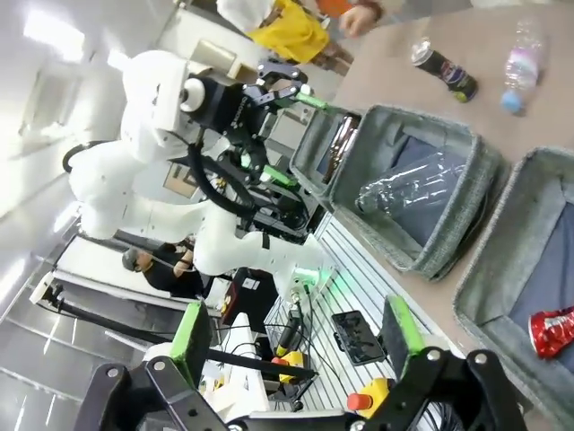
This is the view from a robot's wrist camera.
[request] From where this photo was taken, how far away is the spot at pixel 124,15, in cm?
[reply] 276.6 cm.
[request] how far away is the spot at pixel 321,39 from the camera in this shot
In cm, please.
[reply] 212.2 cm.
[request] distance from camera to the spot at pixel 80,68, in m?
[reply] 2.393 m.
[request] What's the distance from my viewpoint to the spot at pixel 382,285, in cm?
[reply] 75.1 cm.
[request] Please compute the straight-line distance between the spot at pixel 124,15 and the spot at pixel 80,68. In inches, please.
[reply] 36.4 in.
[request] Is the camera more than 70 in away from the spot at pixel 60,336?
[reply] Yes.
